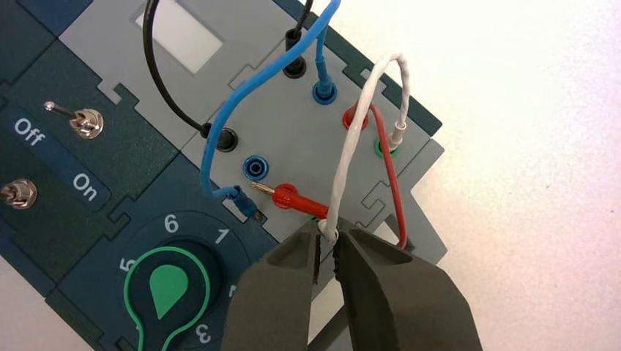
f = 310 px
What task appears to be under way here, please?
The gripper seems to be plugging in or unplugging cables on a panel.
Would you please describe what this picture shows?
A dark gripper holds a white cable over a grey and dark blue panel with coloured sockets, plugged-in leads, toggle switches and a numbered dial.
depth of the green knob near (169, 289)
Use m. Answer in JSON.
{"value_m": 0.147}
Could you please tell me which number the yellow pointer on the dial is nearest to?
The pointer is green, not yellow.
